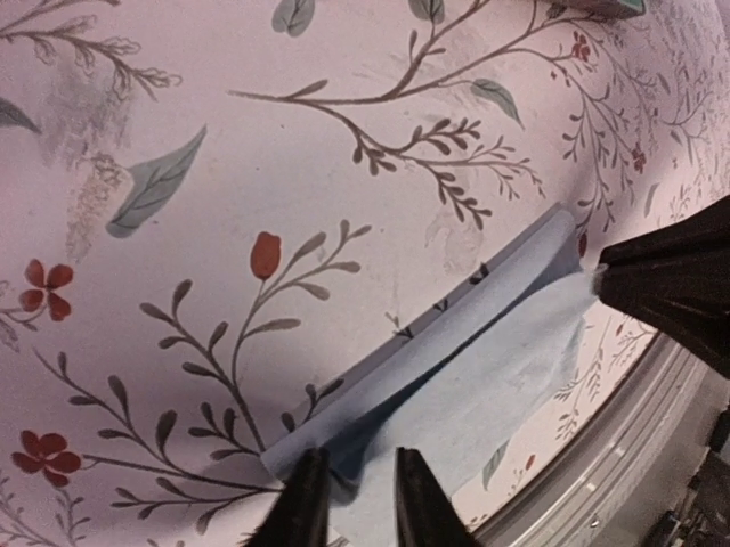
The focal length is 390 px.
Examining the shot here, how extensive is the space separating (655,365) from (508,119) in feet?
0.762

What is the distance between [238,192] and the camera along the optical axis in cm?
8.7

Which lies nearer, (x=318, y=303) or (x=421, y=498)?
(x=421, y=498)

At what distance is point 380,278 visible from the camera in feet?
0.350

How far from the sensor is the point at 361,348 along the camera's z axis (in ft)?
0.351

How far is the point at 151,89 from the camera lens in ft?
0.240

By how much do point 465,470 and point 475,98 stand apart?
13.6cm

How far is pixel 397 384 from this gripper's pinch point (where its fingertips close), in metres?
0.027

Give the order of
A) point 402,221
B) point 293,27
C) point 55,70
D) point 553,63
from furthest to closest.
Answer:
1. point 553,63
2. point 402,221
3. point 293,27
4. point 55,70

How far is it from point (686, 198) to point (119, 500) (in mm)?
357

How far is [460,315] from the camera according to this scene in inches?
4.68

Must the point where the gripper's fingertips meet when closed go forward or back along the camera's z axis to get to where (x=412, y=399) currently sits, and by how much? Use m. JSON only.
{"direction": "forward", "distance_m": 0.022}

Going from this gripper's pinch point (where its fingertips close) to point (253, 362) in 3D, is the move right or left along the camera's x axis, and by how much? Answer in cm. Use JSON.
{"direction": "left", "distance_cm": 2.7}

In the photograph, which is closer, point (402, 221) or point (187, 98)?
point (187, 98)

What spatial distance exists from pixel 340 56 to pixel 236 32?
28 mm

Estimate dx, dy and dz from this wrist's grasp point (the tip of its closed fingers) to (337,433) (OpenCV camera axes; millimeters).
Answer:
(-7, -4, 12)

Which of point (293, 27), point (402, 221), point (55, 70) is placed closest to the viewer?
point (55, 70)

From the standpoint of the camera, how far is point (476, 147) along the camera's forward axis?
0.380 ft

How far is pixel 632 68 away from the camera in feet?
0.534

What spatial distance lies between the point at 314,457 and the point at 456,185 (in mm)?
87

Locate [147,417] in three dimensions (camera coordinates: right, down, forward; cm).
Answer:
(-5.4, 3.7, 8.3)

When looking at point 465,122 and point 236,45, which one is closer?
point 236,45

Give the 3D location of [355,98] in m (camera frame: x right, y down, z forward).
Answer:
(-0.002, -0.045, 0.096)

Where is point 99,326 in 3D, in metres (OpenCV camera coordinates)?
(-0.060, 0.014, 0.075)

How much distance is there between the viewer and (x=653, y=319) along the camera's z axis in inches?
4.51

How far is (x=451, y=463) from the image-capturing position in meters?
0.130

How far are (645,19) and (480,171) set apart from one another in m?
0.206
